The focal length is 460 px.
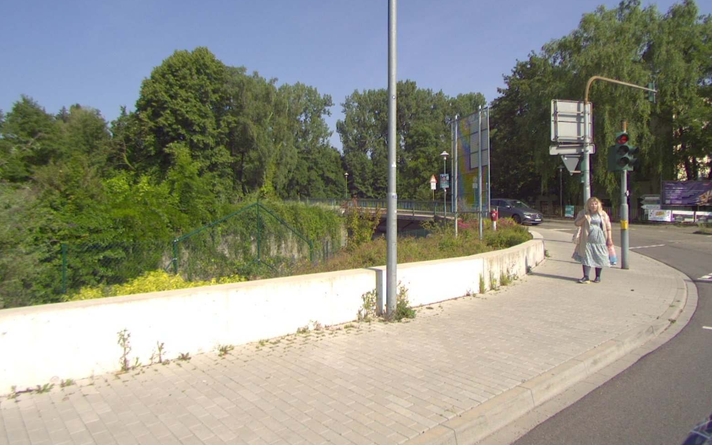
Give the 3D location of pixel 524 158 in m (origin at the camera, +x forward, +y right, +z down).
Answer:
(40.65, 14.83, -5.49)

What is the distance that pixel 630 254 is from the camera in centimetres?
1401

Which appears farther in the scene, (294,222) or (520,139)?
(520,139)

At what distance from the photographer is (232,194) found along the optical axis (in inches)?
1856

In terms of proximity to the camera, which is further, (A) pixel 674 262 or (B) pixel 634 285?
(A) pixel 674 262

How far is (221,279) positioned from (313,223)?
20.4 m

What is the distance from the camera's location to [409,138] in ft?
234

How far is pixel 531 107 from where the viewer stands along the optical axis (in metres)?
37.5

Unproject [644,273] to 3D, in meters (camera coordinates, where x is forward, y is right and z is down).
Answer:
(10.34, 6.34, 1.06)

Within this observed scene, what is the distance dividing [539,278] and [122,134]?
4840 centimetres

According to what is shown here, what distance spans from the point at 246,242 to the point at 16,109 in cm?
3265

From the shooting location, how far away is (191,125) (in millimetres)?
44496

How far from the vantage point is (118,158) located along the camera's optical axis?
4925 centimetres

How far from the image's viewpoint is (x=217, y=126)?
47607mm

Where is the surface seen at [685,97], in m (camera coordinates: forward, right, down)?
(32.04, 22.68, -8.34)

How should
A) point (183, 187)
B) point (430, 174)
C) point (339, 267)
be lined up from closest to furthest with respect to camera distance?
point (339, 267) → point (183, 187) → point (430, 174)

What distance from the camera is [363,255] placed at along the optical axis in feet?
27.5

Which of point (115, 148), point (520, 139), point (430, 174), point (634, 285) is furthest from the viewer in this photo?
point (430, 174)

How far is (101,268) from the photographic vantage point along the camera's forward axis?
59.7 ft

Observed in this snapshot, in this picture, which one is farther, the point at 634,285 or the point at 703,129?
the point at 703,129

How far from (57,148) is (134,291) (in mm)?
31917

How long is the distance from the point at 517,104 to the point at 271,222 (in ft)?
85.4

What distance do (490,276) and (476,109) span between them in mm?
5623
